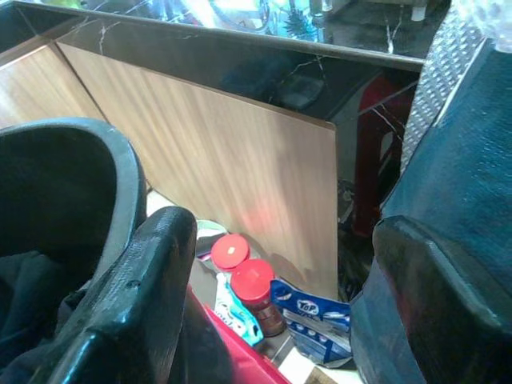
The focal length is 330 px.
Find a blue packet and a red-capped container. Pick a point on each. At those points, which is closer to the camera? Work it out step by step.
Blue packet: at (317, 320), depth ≈ 74.1 cm
Red-capped container: at (230, 250), depth ≈ 89.1 cm
Compare the depths: 74.1 < 89.1
Closer: blue packet
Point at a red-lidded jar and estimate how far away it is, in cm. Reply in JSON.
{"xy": [251, 278], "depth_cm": 81.7}
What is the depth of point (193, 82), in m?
0.563
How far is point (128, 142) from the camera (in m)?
0.174
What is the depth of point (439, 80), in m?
0.240
